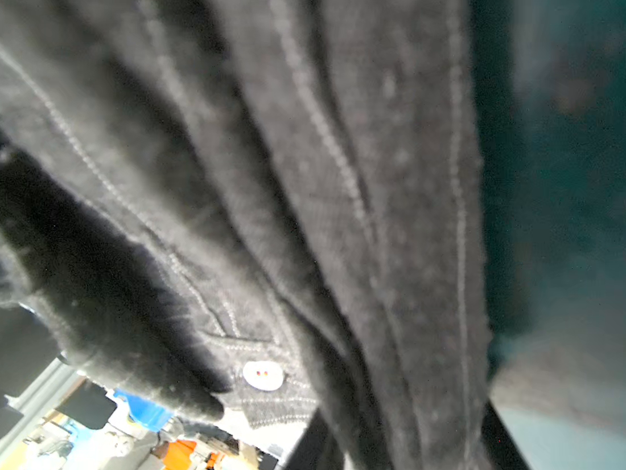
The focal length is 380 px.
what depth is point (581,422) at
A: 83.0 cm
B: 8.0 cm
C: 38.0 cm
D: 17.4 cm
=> B
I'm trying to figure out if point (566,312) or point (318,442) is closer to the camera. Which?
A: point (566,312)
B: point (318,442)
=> A
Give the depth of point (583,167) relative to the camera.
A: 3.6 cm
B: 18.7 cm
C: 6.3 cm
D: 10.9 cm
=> A
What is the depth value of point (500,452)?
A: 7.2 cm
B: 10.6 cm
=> A
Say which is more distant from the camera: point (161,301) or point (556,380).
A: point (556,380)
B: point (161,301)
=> B
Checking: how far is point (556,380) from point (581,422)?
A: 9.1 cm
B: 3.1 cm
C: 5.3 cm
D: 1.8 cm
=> D
